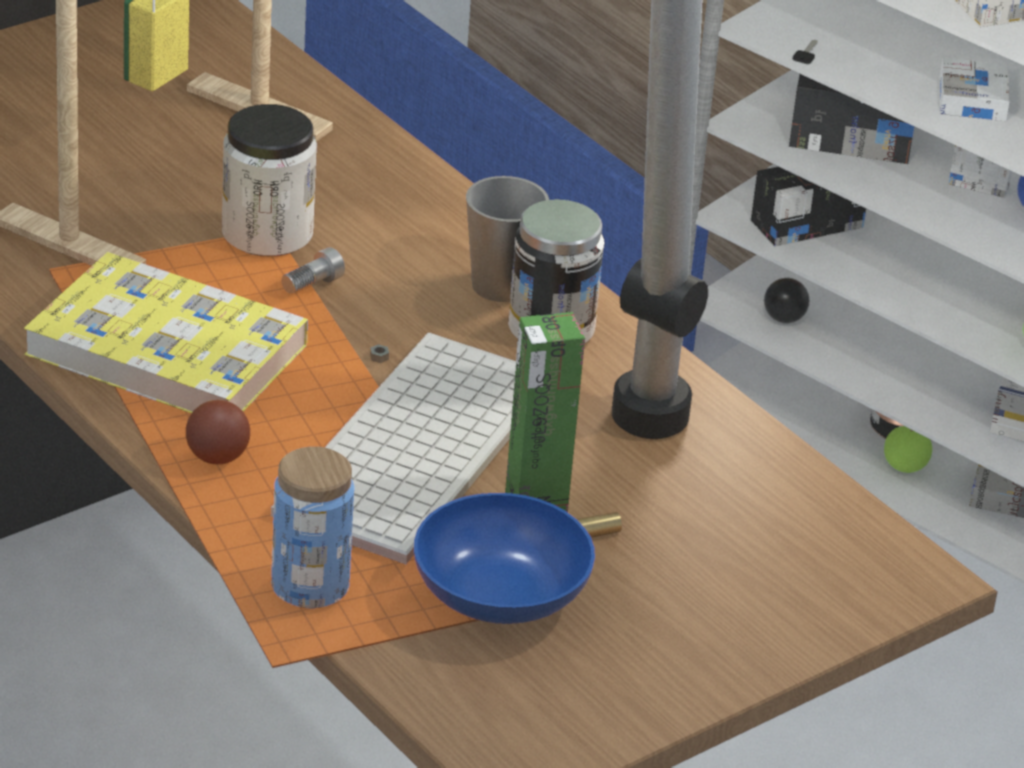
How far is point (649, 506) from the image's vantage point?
2.883 metres

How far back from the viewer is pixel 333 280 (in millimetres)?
3116

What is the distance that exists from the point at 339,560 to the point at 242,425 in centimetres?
20.6

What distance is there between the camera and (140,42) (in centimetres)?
314.7

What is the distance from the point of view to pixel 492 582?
9.098ft

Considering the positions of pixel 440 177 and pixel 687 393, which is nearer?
pixel 687 393

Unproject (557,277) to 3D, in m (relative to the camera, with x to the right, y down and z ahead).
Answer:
(0.041, -0.097, 3.007)

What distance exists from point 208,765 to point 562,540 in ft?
2.969

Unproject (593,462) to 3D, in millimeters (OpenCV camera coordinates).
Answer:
(72, 70, 2929)

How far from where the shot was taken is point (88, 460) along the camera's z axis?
3878 millimetres

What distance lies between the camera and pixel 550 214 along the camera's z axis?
3026 millimetres

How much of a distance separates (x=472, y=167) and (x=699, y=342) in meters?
0.433

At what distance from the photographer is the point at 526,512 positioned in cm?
280.6

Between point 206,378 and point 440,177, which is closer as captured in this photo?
point 206,378

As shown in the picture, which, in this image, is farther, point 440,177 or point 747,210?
point 747,210

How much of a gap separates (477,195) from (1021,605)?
3.588 ft

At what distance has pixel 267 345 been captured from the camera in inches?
117.46
